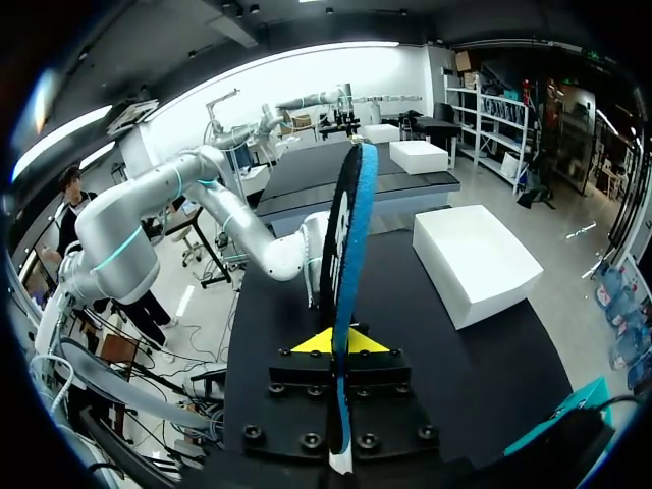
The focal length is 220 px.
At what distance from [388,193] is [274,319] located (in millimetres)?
896

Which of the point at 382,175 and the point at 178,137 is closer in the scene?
the point at 382,175

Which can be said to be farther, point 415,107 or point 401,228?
point 415,107

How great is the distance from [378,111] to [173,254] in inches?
160.00

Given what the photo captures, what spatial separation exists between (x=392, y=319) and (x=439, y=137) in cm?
323.3

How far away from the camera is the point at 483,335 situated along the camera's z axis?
46.9 cm

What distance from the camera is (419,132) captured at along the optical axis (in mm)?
2853

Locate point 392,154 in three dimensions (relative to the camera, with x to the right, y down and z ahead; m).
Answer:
(0.395, -0.740, 1.492)

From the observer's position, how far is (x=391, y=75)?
3.221m

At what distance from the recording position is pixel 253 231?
1.726 ft

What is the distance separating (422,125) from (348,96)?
2.161m

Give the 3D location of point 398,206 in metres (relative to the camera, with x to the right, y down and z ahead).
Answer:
(0.341, -0.264, 1.218)

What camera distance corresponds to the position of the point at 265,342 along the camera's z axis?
56.7cm

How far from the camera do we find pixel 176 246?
8.731ft

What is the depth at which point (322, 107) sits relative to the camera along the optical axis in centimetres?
346.8

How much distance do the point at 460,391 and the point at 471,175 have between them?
3.560 metres

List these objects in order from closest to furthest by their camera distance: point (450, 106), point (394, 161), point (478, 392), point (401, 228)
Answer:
point (478, 392) → point (401, 228) → point (394, 161) → point (450, 106)

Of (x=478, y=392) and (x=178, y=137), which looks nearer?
(x=478, y=392)

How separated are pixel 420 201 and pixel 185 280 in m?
2.519

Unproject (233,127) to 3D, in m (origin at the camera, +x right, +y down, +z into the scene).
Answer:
(-0.914, -1.046, 1.434)

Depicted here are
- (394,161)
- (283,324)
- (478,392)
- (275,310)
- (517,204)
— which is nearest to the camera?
(478,392)

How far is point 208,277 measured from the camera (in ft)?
6.484

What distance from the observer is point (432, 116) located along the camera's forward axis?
3.630 m
